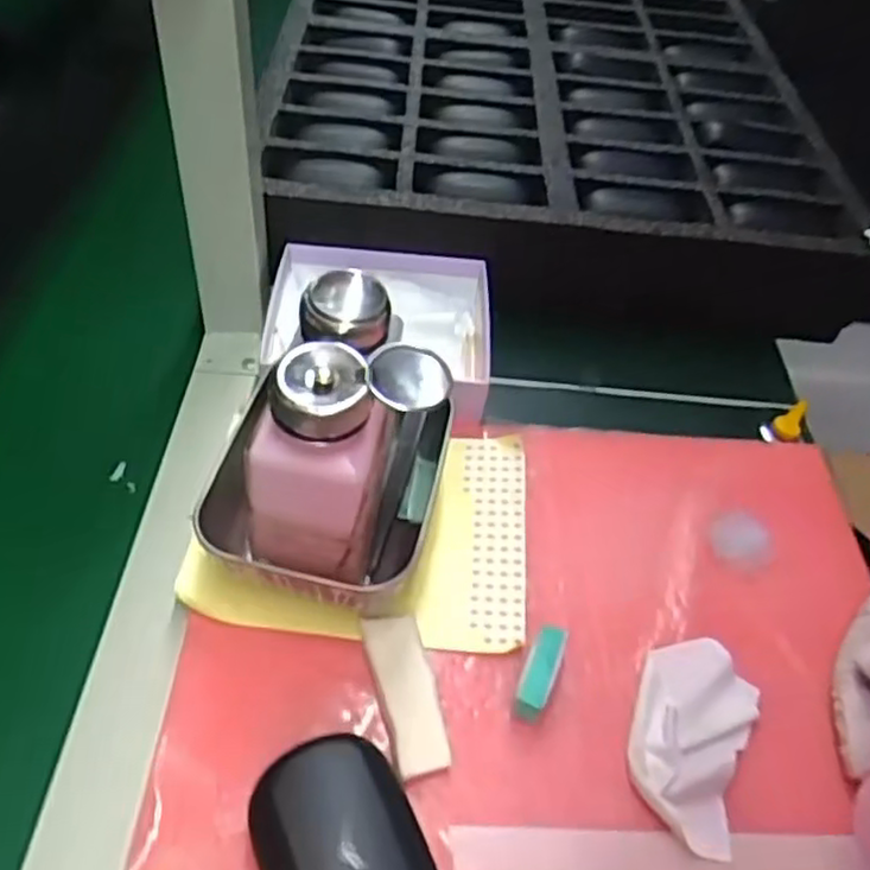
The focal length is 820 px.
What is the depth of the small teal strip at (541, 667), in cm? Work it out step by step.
Edge pixels: (556, 626), (523, 720)
Actual span ≈ 4.5 cm
Apparent span = sqrt((556 - 523)^2 + (720 - 626)^2) = 100 px
Distance from the camera = focal length * actual span / apparent span = 820 * 4.5 / 100 = 36.9 cm
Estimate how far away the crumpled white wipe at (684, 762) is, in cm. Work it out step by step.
Edge pixels: (715, 640), (677, 839)
Actual span ≈ 8.9 cm
Apparent span = sqrt((715 - 677)^2 + (839 - 640)^2) = 203 px
Distance from the camera = focal length * actual span / apparent span = 820 * 8.9 / 203 = 36.0 cm
